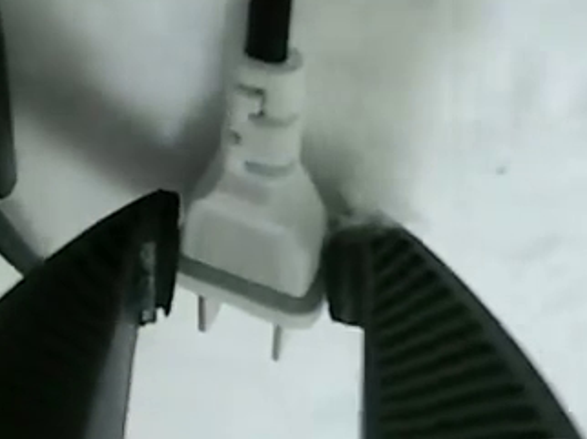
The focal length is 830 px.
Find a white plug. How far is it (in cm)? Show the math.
Position in the image: (254, 224)
Opposite edges: (191, 200), (322, 206)
Apparent size = sqrt((322 - 191)**2 + (206 - 200)**2) = 131 px
Actual size ~ 1.8 cm
Distance from the camera = focal length * actual size / apparent size = 830 * 1.8 / 131 = 11.4 cm
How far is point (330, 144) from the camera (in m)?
0.110
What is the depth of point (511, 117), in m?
0.103
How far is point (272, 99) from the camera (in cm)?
9.9
